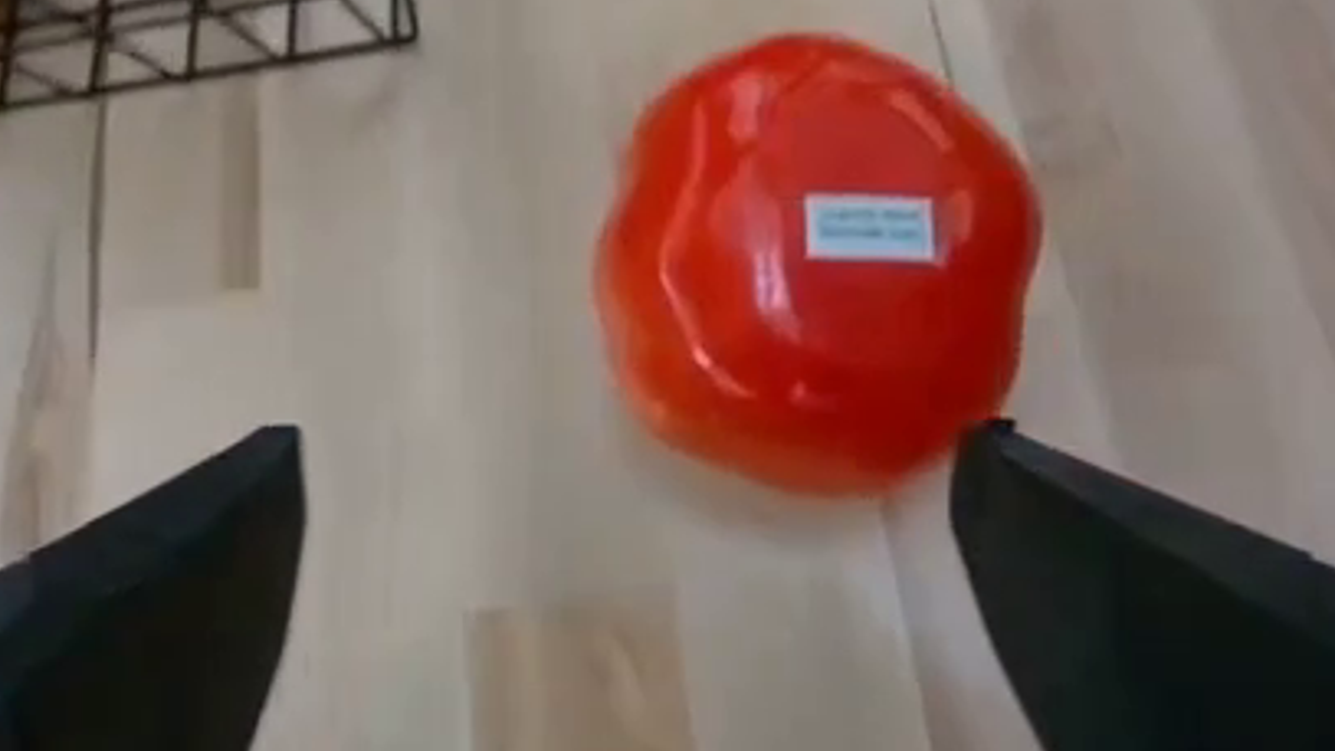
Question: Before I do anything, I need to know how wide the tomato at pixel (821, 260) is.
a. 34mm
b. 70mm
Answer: b

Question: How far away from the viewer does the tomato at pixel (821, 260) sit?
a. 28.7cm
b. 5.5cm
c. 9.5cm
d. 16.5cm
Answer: d

